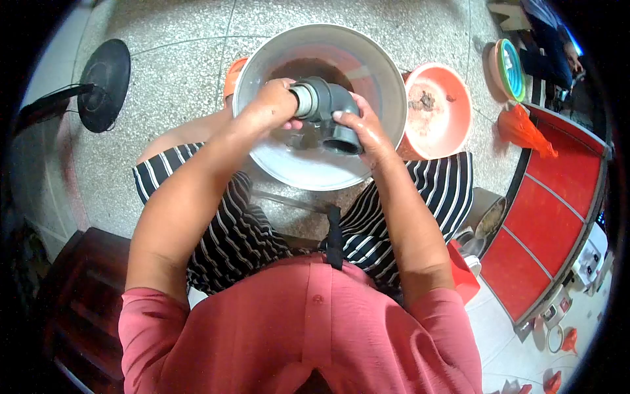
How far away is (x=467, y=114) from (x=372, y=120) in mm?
624

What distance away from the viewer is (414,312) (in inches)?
8.36

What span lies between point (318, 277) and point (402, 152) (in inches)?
26.52

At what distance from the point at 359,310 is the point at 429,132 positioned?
77.3 centimetres

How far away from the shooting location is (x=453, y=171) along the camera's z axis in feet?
1.02

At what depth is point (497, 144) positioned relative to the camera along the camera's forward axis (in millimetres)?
757

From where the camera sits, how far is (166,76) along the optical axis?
17.04 inches

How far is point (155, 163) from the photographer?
0.19 meters

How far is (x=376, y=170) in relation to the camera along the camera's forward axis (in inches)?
12.15

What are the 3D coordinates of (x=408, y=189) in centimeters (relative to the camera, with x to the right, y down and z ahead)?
(14.1, -2.5, 28.0)

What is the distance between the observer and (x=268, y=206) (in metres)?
0.74

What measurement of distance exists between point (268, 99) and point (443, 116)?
2.562 ft

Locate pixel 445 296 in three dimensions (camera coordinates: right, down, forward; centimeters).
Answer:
(16.8, 11.6, 19.9)

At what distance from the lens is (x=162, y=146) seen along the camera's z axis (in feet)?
0.72

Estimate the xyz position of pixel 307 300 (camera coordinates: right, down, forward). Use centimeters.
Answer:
(-0.8, 10.6, 20.8)

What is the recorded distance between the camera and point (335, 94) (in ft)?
0.90
